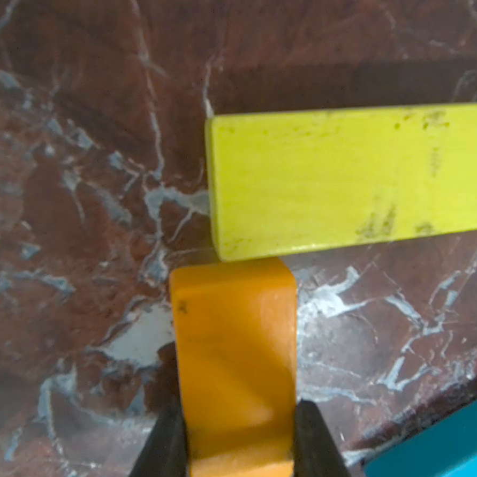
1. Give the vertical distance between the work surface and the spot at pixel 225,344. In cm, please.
1.5 cm
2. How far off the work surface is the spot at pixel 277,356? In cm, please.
1.5 cm
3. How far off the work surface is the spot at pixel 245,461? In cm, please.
1.5 cm
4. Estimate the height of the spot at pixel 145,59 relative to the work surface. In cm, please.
0.0 cm
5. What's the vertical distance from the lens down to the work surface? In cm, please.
8.6 cm
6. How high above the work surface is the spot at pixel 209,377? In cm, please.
1.5 cm
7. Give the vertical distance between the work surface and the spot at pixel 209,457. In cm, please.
1.5 cm
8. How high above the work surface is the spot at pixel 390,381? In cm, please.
0.0 cm
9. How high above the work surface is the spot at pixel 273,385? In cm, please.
1.5 cm
